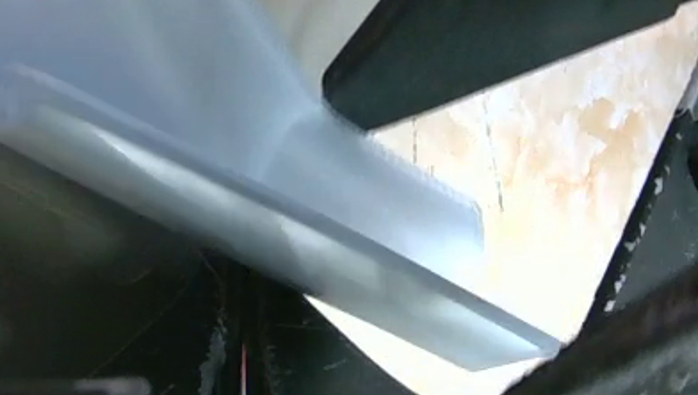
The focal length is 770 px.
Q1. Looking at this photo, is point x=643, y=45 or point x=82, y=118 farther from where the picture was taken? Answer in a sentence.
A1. Of the pair point x=643, y=45 and point x=82, y=118, the one farther out is point x=643, y=45.

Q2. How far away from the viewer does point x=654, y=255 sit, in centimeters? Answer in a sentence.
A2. The camera is separated from point x=654, y=255 by 31.6 centimeters.

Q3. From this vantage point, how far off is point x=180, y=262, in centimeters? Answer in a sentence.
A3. Along the camera's viewing axis, point x=180, y=262 is 14.7 centimeters out.

